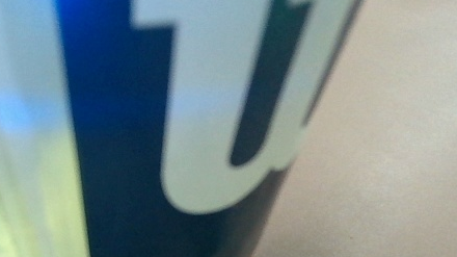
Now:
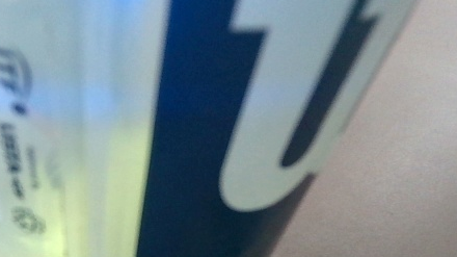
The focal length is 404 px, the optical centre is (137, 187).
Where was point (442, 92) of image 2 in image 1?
[407, 119]
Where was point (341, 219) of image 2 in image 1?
[302, 242]
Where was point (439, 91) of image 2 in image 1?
[404, 117]
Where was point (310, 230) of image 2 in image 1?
[272, 252]
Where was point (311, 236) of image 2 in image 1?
out of view
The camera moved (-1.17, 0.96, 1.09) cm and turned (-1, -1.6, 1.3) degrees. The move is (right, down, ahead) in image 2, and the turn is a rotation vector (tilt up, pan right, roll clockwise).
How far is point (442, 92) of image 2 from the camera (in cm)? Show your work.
Match in image 1: (407, 119)
Lens distortion: too large to triangulate
Depth ≈ 39.2 cm
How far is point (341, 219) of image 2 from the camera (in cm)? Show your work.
Match in image 1: (302, 242)
Lens distortion: small
Corrected for the turn = (302, 242) rotated by (1, 1.6, -1.3) degrees = (316, 232)
Parallax in x = 316 − 341 = -25 px
Pixels from centre = 316 − 137 = 179 px
Depth = (focal length × move right − pixels from centre × move ahead) / parallax = (404 × (-1.17) − 179 × 1.09) / (-25) = (-472.68 − 195.11) / (-25) = -667.79 / (-25) = 26.7 cm
